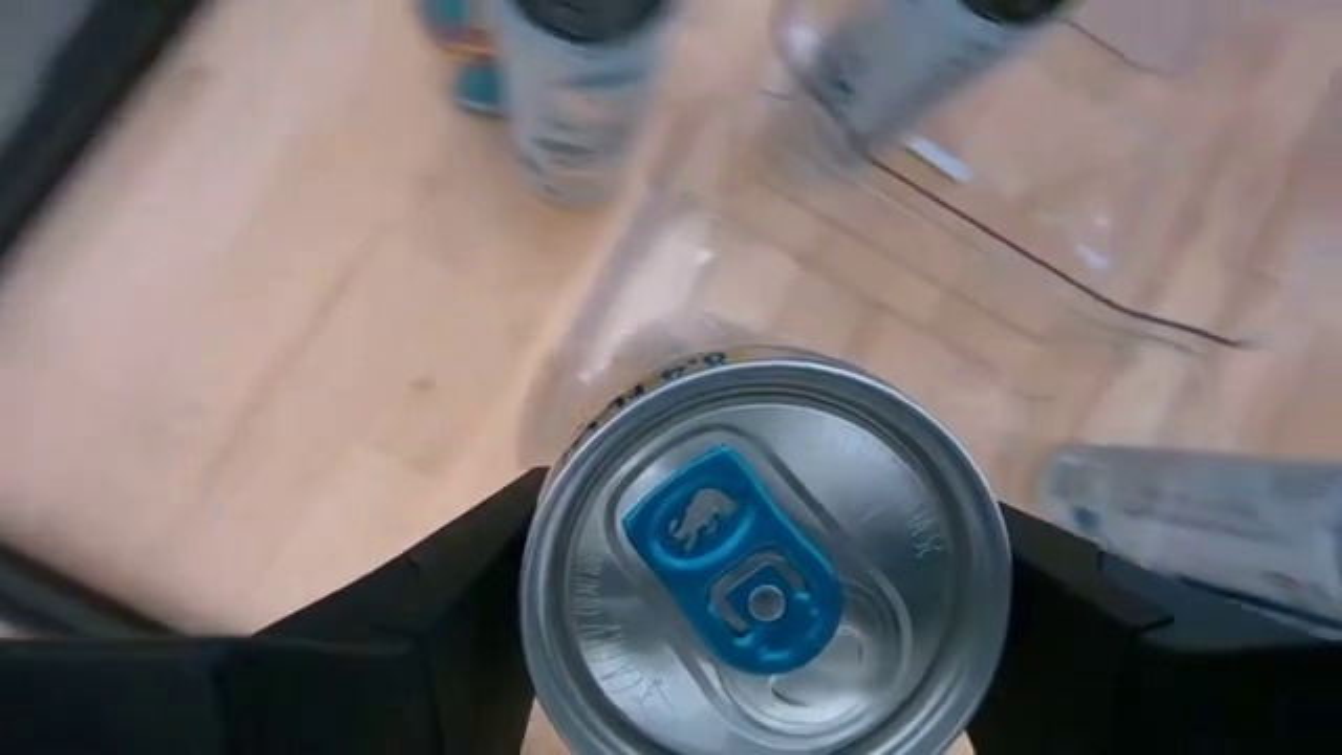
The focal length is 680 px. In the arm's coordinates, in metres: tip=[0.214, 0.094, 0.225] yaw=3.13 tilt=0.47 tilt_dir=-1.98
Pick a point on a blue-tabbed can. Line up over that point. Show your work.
Blue-tabbed can: at (764, 556)
Going straight down, the gripper lands at: (739, 503)
Offset right in the picture ≈ -0.005 m (as if seen from straight overhead; perspective puts the point's pixel right of the landing spot)
Offset up in the picture ≈ -0.003 m
Picture right, in the arm's axes = (cos(yaw), sin(yaw)) = (cos(3.13), sin(3.13)) = (-1.000, 0.012)
Picture up, in the arm's axes = (-sin(yaw), cos(yaw)) = (-0.012, -1.000)
Move = offset right × picture right + offset up × picture up = -0.005 × (-1.000, 0.012) + (-0.003) × (-0.012, -1.000) = (0.005, 0.003) m
Goal = tip + move = (0.214, 0.094) + (0.005, 0.003) = (0.219, 0.097) m
Distance to move = √(0.005² + 0.003²) = 0.006 m
Already lined up (within 0.02 m)? 0.006 < 0.02, so yes
